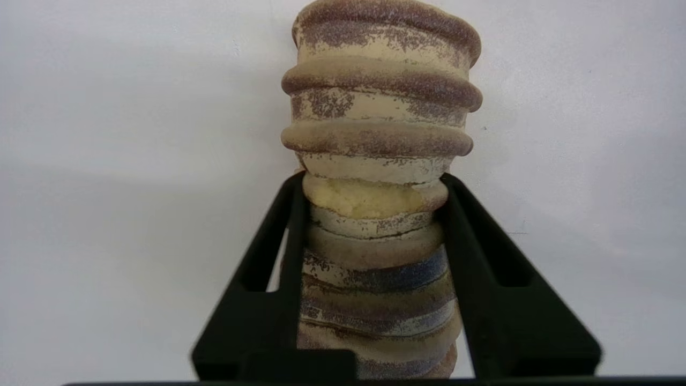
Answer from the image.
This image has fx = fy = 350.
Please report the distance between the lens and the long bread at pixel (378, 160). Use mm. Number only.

105

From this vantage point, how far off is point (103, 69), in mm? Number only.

135

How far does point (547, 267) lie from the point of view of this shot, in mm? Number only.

151

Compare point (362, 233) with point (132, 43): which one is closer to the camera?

point (362, 233)

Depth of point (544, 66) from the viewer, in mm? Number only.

130

